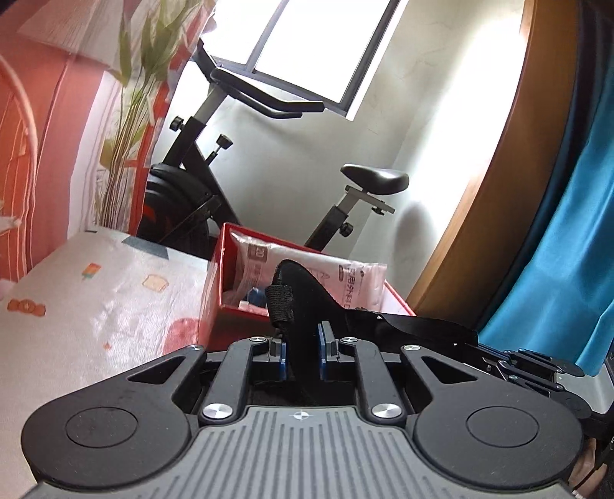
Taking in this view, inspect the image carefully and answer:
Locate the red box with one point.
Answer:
[215,292]

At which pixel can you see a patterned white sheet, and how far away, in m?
[96, 307], 0.313 m

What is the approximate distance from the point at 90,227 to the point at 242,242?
0.35 metres

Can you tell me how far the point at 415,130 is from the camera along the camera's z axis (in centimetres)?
111.6

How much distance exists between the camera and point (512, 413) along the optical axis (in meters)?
0.05

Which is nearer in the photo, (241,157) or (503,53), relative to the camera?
(503,53)

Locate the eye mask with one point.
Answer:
(303, 296)

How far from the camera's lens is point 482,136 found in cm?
69.9

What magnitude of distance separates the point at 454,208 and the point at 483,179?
140 mm

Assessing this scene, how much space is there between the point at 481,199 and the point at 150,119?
0.91 metres

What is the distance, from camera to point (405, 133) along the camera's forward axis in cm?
117.8

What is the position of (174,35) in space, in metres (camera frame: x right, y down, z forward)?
(-0.284, -0.492, 0.443)

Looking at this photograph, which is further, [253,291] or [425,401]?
[253,291]

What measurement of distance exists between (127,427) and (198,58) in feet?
2.96

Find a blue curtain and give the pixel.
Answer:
(557, 250)

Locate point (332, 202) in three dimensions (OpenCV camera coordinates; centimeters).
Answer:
(13.0, -24.5, 125.7)

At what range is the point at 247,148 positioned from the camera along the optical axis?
111.9 centimetres

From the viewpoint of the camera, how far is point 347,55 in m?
1.13

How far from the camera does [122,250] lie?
0.46m

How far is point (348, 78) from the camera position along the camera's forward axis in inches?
46.74

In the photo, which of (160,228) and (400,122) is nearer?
(160,228)
